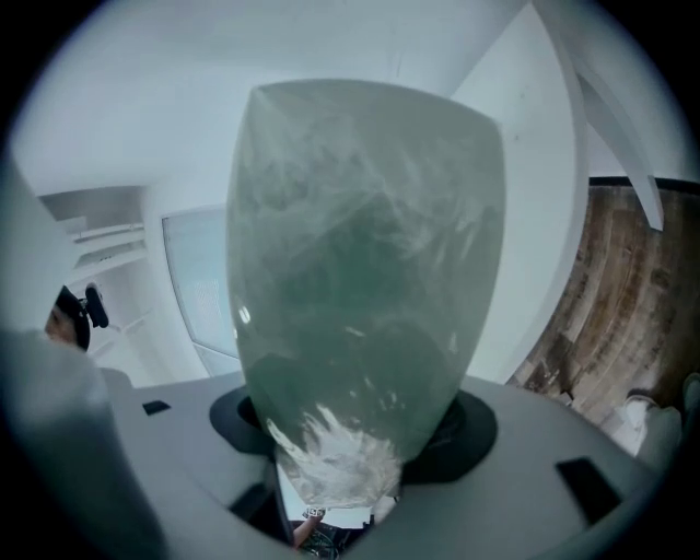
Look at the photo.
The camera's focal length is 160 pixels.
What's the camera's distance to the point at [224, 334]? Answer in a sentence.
Measured from the camera, the point at [224, 334] is 100.8 centimeters away.
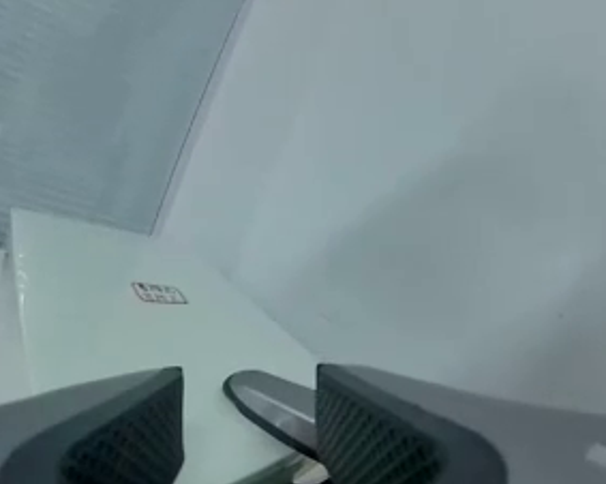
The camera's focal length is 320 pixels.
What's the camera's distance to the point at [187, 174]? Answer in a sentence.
Measured from the camera, the point at [187, 174] is 80.2 centimeters away.
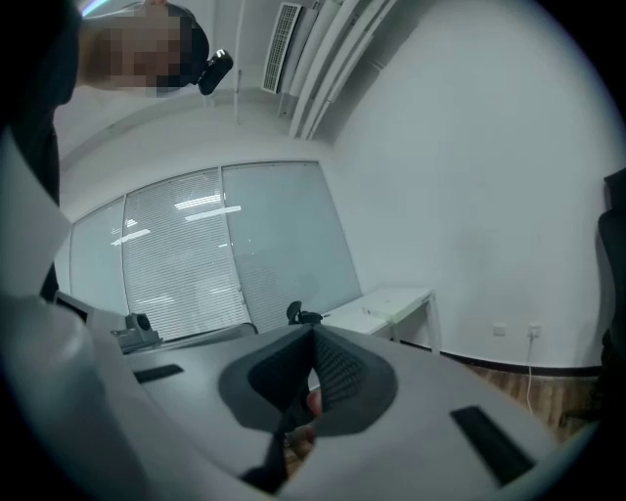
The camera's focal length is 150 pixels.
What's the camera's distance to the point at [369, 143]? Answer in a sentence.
Measured from the camera, the point at [369, 143] is 120.3 centimeters away.
